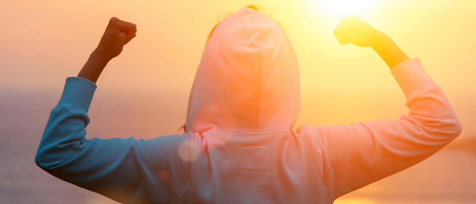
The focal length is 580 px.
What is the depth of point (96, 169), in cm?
124.3
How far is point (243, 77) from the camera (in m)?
1.38
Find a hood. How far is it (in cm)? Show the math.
Pixel: (245, 77)
Opposite edges: (224, 132), (269, 16)
Span in the image = sqrt((269 - 224)^2 + (132 - 16)^2) = 124 px
True span: about 30.1 cm
Depth = focal length * true span / span in the image = 580 * 30.1 / 124 = 140.8 cm
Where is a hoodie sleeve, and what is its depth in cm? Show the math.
Pixel: (385, 137)
Opposite edges: (321, 175), (446, 99)
Span in the image = sqrt((446 - 321)^2 + (175 - 99)^2) = 146 px
True span: about 34.8 cm
Depth = focal length * true span / span in the image = 580 * 34.8 / 146 = 138.2 cm
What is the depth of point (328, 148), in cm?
136.6
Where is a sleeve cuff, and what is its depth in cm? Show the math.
Pixel: (412, 77)
Opposite edges: (395, 66), (427, 88)
Span in the image = sqrt((427 - 395)^2 + (88 - 66)^2) = 39 px
True span: about 9.6 cm
Depth = focal length * true span / span in the image = 580 * 9.6 / 39 = 142.8 cm
